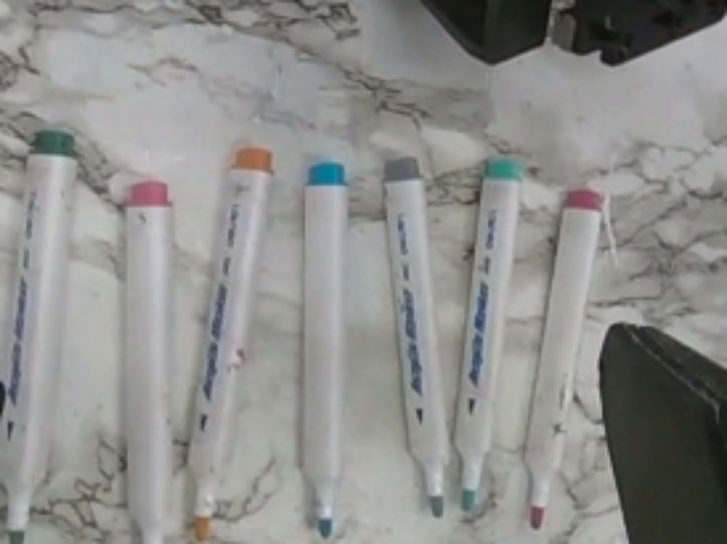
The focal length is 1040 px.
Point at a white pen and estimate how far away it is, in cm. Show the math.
Location: (582, 221)
Edges: (530, 520), (587, 188)
Size in pixels = √((587 - 530)² + (520 - 188)²) = 337 px
Actual size ≈ 11.2 cm
Distance = focal length × actual size / size in pixels = 1040 × 11.2 / 337 = 34.6 cm
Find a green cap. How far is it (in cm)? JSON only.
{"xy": [57, 141], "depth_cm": 27.6}
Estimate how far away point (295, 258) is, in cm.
31.5
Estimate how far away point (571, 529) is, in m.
0.354
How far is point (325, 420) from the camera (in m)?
0.310
